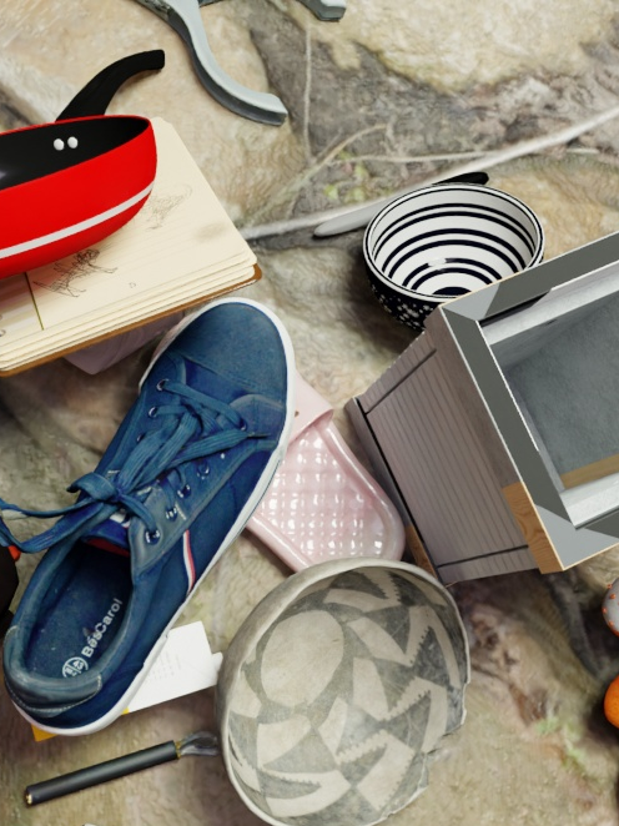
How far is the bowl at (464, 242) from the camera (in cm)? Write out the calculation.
Opposite edges: (376, 299), (533, 211)
True size parallel to the image plane ≈ 12.4 cm
Size in the image = √((533 - 376)² + (299 - 211)²) = 180 px
Focal length ≈ 1150 px
Distance from the camera = focal length · true size / size in the image = 1150 · 12.4 / 180 = 79.2 cm
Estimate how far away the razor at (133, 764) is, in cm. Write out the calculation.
Opposite edges: (23, 794), (218, 741)
True size parallel to the image plane ≈ 13.1 cm
Size in the image = √((218 - 23)² + (794 - 741)²) = 202 px
Distance from the camera = focal length · true size / size in the image = 1150 · 13.1 / 202 = 74.6 cm
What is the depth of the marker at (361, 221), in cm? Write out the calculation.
Opposite edges: (312, 236), (487, 174)
True size parallel to the image plane ≈ 13.3 cm
Size in the image = √((487 - 312)² + (236 - 174)²) = 186 px
Distance from the camera = focal length · true size / size in the image = 1150 · 13.3 / 186 = 82.2 cm
